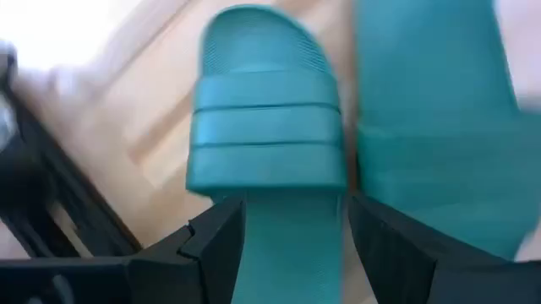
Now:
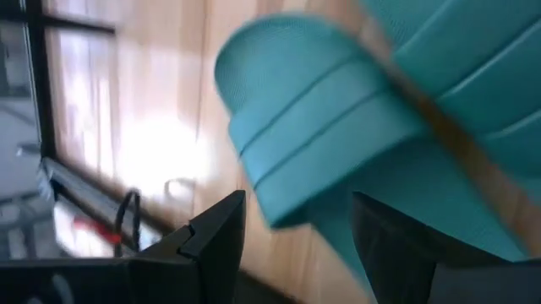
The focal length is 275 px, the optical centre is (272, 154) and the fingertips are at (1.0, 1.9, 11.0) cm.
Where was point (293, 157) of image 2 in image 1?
[245, 146]
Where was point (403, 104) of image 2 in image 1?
[340, 160]
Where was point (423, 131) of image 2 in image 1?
[346, 185]
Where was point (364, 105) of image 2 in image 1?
[320, 146]
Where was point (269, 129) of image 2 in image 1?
[237, 111]
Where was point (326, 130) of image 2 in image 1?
[284, 144]
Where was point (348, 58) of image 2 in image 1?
[329, 105]
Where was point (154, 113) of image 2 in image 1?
out of view
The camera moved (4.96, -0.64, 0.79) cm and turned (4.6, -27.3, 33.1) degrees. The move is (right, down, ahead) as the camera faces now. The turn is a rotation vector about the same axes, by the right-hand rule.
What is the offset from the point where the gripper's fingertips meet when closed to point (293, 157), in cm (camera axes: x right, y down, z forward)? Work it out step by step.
Same point in image 1: (245, 146)
Lens distortion: small
With the camera's turn undone = (245, 146) rotated by (-4.6, 27.3, -33.1) degrees = (380, 145)
Disparity in x = 380 - 293 = 87 px
Pixels from centre = 380 - 272 = 108 px
Depth = (focal length × move right - pixels from centre × move ahead) / disparity = (275 × 4.96 - 108 × 0.79) / 87 = (1364 - 85.32) / 87 = 1278.68 / 87 = 14.7 cm
Right of the camera = (x - centre x) × depth / focal length = (293 - 272) × 14.7 / 275 = 1.1 cm
Down from the camera = (y - centre y) × depth / focal length = (157 - 154) × 14.7 / 275 = 0.2 cm
Offset = (right, down, depth) - fingertips = (1.1, 0.2, 14.7) - (1.0, 1.9, 11.0) = (0.1, -1.7, 3.7) cm
Between the fingers? no
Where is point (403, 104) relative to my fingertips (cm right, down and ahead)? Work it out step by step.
Same point in image 1: (340, 160)
Lens distortion: small
With the camera's turn undone = (340, 160) rotated by (-4.6, 27.3, -33.1) degrees = (499, 93)
Disparity in x = 499 - 403 = 96 px
Pixels from centre = 499 - 272 = 227 px
Depth = (focal length × move right - pixels from centre × move ahead) / disparity = (275 × 4.96 - 227 × 0.79) / 96 = (1364 - 179.33) / 96 = 1184.67 / 96 = 12.3 cm
Right of the camera = (x - centre x) × depth / focal length = (403 - 272) × 12.3 / 275 = 5.9 cm
Down from the camera = (y - centre y) × depth / focal length = (104 - 154) × 12.3 / 275 = -2.2 cm
Offset = (right, down, depth) - fingertips = (5.9, -2.2, 12.3) - (1.0, 1.9, 11.0) = (4.9, -4.1, 1.3) cm
Between the fingers? no
